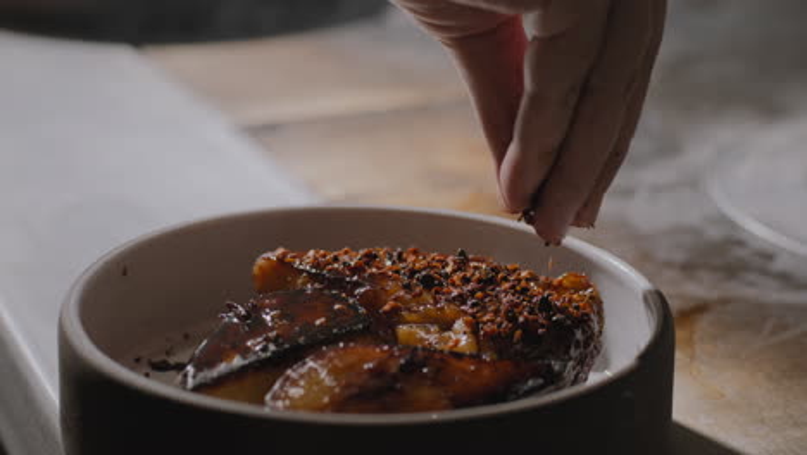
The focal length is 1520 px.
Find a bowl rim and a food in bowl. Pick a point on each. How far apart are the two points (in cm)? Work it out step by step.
Bowl rim: at (292, 416), depth ≈ 35.1 cm
Food in bowl: at (397, 331), depth ≈ 41.8 cm
Offset in the image plane ≈ 2.8 cm
Depth offset = 41.8 - 35.1 = 6.7 cm
Straight-line distance = √(offset in the image plane² + depth offset²) = √(2.8² + 6.7²) = 7.3 cm
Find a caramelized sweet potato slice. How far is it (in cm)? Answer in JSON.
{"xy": [400, 380], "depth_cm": 37.9}
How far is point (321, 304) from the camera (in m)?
0.419
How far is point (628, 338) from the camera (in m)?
0.435
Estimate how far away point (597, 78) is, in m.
0.424
